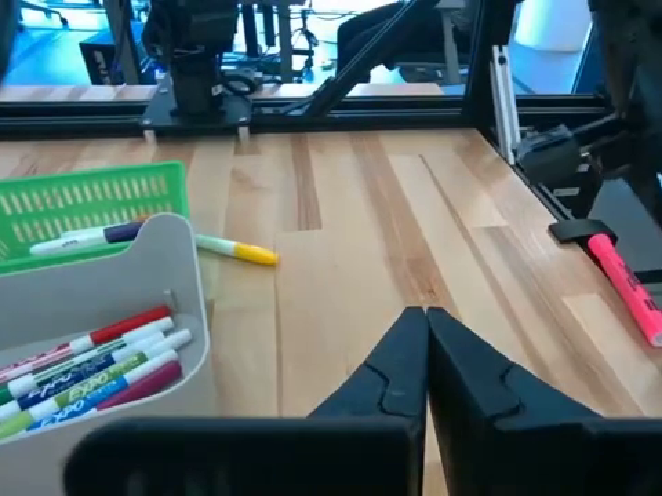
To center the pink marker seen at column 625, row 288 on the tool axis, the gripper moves 183 mm to the right and 95 mm down.
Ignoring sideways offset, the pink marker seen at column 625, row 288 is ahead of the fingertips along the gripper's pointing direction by 233 mm.
